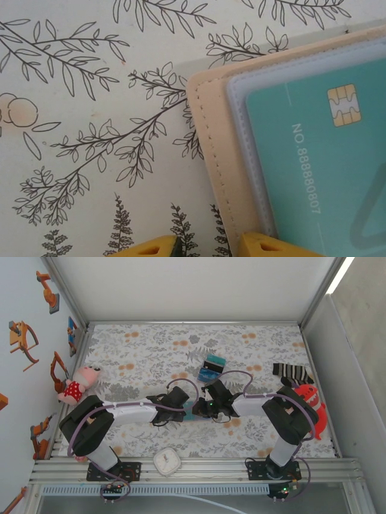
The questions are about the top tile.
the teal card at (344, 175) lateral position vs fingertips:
Right: 4.1 cm.
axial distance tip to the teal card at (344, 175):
0.8 cm.
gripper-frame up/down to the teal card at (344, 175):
Up: 2.2 cm.
